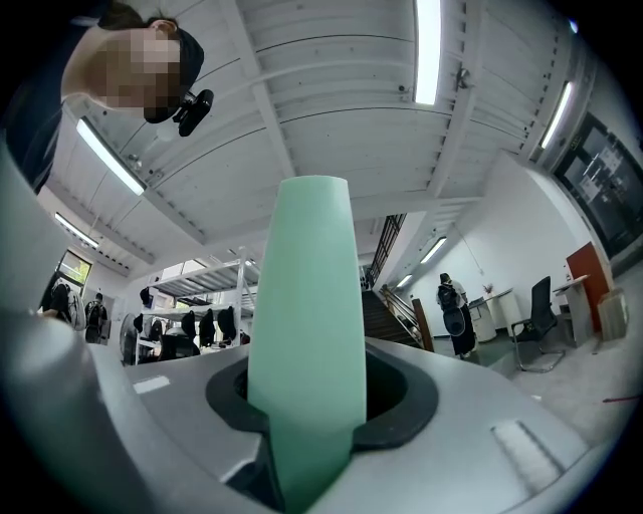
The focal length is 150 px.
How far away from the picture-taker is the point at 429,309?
3.988 m

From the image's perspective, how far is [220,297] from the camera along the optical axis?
252.15 inches

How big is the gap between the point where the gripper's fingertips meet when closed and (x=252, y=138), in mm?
1828

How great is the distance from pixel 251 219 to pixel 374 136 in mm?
2004

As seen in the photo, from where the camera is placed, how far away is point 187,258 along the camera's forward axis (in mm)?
2401

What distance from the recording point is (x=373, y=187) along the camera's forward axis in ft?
6.438

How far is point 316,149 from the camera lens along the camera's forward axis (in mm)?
1443

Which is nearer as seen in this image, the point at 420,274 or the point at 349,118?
the point at 349,118

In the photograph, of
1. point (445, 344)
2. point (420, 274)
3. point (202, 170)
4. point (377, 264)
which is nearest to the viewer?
point (202, 170)

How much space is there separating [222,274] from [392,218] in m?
3.867

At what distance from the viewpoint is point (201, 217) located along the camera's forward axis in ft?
6.371

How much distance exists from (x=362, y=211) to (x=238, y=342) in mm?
2067

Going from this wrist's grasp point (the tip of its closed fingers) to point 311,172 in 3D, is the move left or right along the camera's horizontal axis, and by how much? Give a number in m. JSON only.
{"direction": "left", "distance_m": 0.117}

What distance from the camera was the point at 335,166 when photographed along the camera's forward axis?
165.2cm

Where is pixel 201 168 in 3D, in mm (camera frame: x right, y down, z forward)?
(-1399, -1048, 1335)

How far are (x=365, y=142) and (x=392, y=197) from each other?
930mm

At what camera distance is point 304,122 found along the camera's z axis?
3.888ft

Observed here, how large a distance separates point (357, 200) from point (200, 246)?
107.15 inches

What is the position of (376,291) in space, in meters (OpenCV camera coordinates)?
(2.178, 1.344, 5.879)

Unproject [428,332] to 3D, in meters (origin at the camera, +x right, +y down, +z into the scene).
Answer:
(2.167, 1.520, 2.557)

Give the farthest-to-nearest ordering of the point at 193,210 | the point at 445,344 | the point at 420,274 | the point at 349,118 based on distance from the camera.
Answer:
the point at 420,274 > the point at 445,344 > the point at 193,210 > the point at 349,118

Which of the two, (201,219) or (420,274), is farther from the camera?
(420,274)

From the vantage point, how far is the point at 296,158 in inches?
59.34

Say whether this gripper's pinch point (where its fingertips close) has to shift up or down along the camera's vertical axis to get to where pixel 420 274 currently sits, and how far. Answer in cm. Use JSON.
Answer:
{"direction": "down", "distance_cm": 46.3}

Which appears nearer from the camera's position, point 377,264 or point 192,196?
point 192,196

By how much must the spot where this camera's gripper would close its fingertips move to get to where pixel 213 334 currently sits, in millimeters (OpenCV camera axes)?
(-905, 589, 933)

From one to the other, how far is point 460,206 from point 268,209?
355.3 cm
